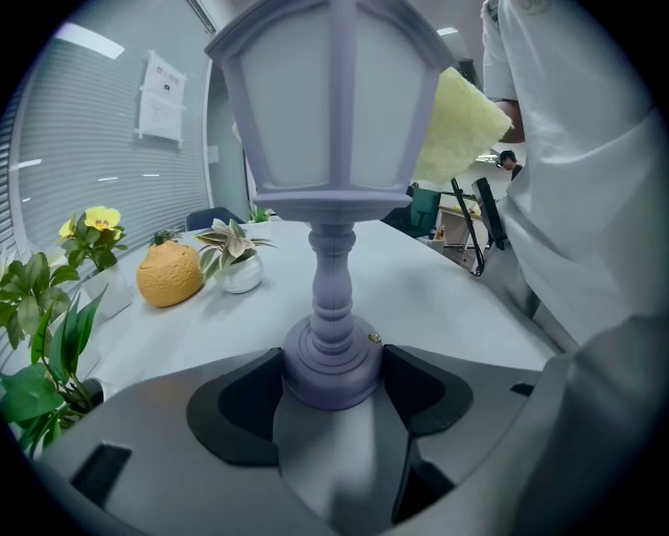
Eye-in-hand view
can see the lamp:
Yes
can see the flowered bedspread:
No
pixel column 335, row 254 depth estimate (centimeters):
6.0
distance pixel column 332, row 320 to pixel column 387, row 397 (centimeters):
6.4
